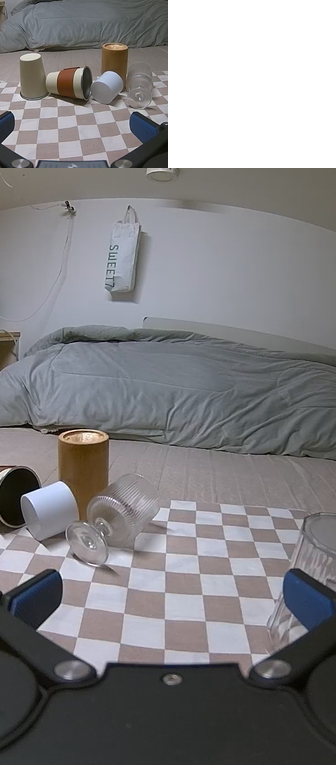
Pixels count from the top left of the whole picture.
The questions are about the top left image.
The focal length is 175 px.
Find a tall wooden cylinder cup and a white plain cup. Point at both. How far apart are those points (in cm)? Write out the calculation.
Tall wooden cylinder cup: at (114, 63), depth: about 42.3 cm
White plain cup: at (106, 87), depth: about 38.7 cm
Gap across the image: about 6.4 cm
Depth gap = 42.3 - 38.7 = 3.6 cm
Distance = sqrt(gap across the image^2 + depth gap^2) = sqrt(6.4^2 + 3.6^2) = 7.3 cm
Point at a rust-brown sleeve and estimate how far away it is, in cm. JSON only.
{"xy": [70, 83], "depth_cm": 40.5}
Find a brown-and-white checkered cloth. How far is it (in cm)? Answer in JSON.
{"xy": [72, 126], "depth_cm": 34.4}
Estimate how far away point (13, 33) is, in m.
0.991
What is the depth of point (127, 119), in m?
0.352
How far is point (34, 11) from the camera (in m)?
1.088
